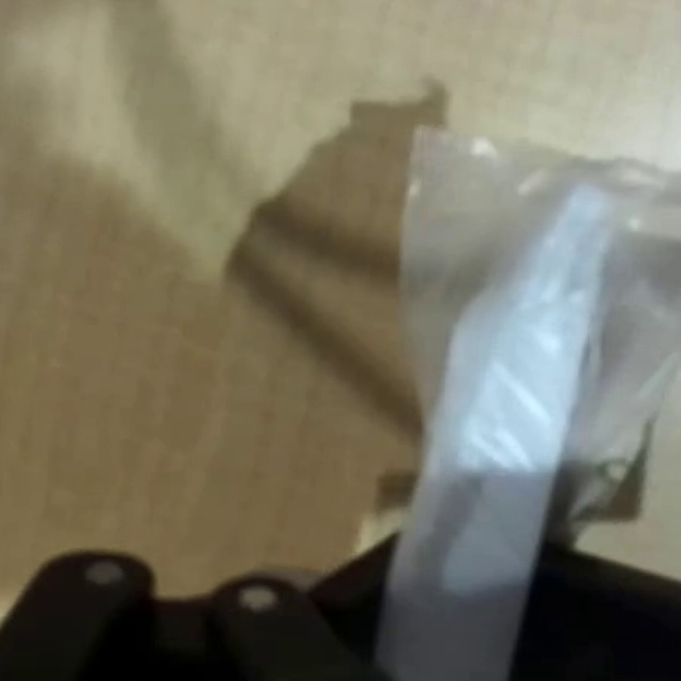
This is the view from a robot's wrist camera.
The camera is 7.2 in above the table.
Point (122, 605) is 3.0 in above the table.
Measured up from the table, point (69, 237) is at 0.0 in.
